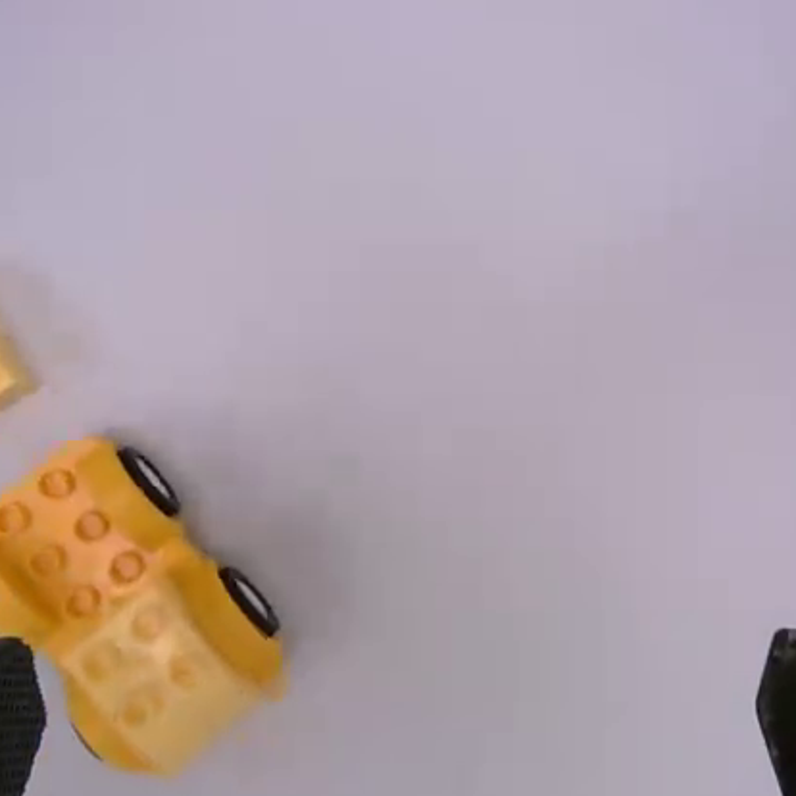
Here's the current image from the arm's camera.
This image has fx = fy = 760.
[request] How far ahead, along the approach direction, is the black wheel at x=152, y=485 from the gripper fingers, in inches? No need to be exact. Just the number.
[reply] 5
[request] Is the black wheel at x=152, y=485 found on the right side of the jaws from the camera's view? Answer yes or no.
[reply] no
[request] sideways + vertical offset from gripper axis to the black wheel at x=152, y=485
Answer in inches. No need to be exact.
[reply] left: 3, down: 2
